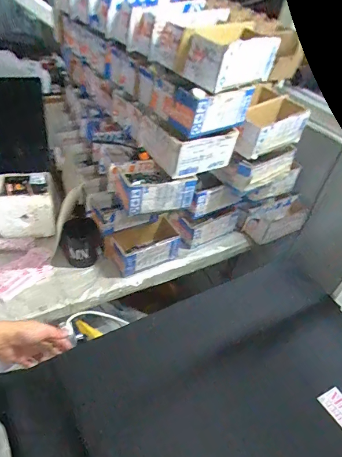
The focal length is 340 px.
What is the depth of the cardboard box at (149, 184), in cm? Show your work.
Edges: (114, 189), (197, 181)
Actual span ~ 18.0 cm
Apparent span = sqrt((197 - 114)**2 + (189 - 181)**2) = 83 px
Depth = focal length * actual span / apparent span = 340 * 18.0 / 83 = 73.7 cm
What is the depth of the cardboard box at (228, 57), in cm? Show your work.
Edges: (176, 63), (280, 45)
Actual span ~ 19.1 cm
Apparent span = sqrt((280 - 176)**2 + (63 - 45)**2) = 106 px
Depth = focal length * actual span / apparent span = 340 * 19.1 / 106 = 61.3 cm
